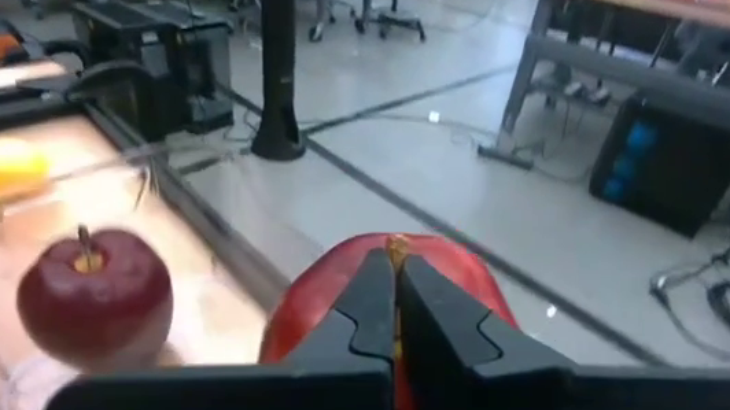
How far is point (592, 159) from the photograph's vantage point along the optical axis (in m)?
2.467

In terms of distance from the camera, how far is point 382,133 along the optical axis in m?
2.477

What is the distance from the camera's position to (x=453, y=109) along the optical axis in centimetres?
287.3

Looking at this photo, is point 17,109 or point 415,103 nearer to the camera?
point 17,109

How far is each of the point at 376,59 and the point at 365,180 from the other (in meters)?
1.796

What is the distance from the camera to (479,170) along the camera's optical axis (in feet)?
7.390

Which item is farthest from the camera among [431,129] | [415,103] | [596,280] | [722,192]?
[415,103]

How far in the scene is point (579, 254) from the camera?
178.5 cm

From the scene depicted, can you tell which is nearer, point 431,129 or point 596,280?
point 596,280

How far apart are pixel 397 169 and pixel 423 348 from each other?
2.116 m

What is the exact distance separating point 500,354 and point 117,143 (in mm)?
494

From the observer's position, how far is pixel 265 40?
1.869 m

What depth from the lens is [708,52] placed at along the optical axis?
2117mm

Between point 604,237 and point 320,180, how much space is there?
125.1 centimetres

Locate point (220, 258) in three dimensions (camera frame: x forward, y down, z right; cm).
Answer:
(34.4, 4.1, -11.3)

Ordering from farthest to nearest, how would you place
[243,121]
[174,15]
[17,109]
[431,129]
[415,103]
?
[415,103]
[431,129]
[243,121]
[174,15]
[17,109]

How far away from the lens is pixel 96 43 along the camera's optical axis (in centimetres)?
192.8

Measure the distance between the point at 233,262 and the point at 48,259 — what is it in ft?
0.430

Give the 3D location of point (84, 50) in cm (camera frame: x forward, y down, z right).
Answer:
(197.0, -70.3, -127.4)

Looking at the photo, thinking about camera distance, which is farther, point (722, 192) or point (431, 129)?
point (431, 129)

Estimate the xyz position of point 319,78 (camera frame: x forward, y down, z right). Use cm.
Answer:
(306.8, -87.7, -32.1)

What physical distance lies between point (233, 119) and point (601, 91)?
2.087 m

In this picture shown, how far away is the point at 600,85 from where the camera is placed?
259.1 cm
